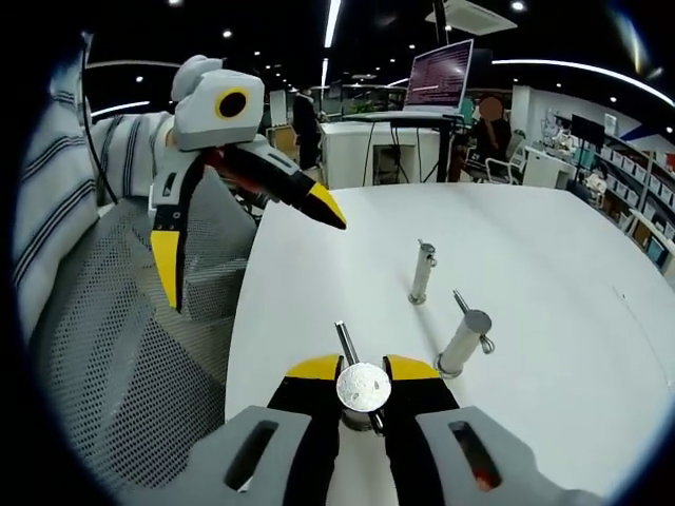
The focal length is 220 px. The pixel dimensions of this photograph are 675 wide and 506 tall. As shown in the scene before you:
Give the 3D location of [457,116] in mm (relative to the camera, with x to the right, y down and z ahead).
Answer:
(245, -334, 407)

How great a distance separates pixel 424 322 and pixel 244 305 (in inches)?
7.37

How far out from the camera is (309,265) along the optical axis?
0.273 m

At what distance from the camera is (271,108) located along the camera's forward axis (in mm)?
4371

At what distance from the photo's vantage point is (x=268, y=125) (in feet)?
15.184

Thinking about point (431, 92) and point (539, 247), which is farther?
point (431, 92)

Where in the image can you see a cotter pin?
[343, 341]

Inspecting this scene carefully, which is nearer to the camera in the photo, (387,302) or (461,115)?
(387,302)

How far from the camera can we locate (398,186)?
49.0 centimetres

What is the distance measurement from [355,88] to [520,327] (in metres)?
5.461

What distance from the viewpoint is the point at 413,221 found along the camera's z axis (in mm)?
350

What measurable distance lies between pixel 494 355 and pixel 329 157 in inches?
76.51

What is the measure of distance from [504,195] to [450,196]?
0.620 feet

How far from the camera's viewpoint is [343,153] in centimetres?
178.3

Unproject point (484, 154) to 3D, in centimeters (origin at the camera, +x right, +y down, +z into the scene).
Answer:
(121.3, -95.9, 164.1)

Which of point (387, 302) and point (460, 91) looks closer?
point (387, 302)

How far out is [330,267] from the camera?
26.7cm

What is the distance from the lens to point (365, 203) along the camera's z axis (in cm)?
41.1
